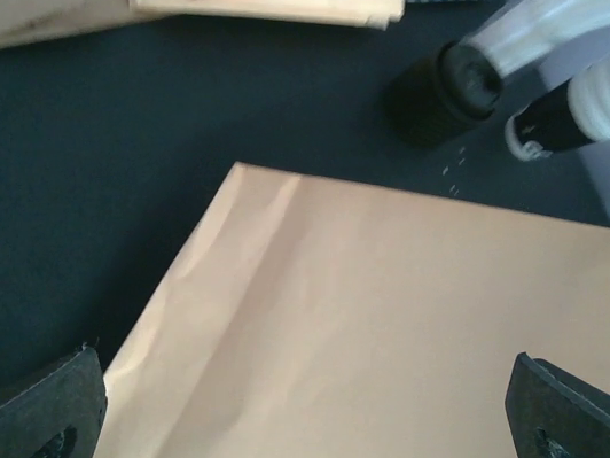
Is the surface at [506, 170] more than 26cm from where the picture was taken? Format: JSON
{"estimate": true}
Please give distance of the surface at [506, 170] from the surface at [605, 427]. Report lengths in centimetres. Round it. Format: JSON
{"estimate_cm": 53}
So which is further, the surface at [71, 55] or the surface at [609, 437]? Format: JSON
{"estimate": "surface at [71, 55]"}
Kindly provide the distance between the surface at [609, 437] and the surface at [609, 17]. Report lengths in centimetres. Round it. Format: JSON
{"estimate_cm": 46}
